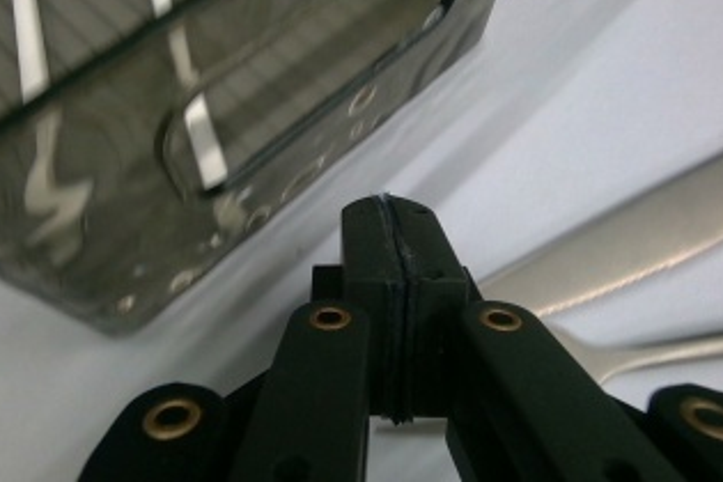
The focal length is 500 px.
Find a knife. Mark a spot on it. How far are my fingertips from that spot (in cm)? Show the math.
Where the fingertips would meet: at (382, 240), depth ≈ 11.4 cm
Knife: at (685, 214), depth ≈ 13.9 cm
Forward = object depth − fingertip depth = 13.9 − 11.4 = 2.5 cm
Right of the fingertips ≈ 8.8 cm
Down from the fingertips ≈ -0.5 cm
Straight-line distance = √(forward² + right² + down²) = √(2.5² + 8.8² + (-0.5)²) = 9.2 cm
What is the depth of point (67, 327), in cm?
12.9
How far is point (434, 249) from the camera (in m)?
0.088
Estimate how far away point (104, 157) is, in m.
0.077
